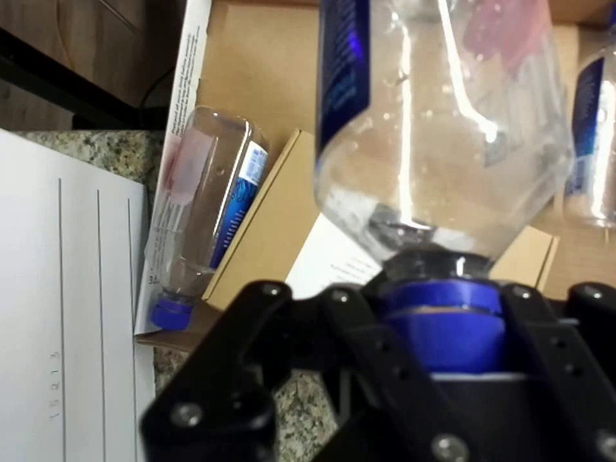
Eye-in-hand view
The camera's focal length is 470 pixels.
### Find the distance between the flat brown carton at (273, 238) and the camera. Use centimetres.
36.9 cm

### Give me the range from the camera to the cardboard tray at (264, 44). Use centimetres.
43.7 cm

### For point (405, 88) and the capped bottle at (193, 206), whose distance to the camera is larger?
The capped bottle at (193, 206)

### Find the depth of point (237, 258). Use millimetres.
368 mm

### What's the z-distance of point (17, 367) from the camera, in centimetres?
28.5 cm

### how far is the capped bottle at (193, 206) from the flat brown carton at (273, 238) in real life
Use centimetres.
7.1 cm

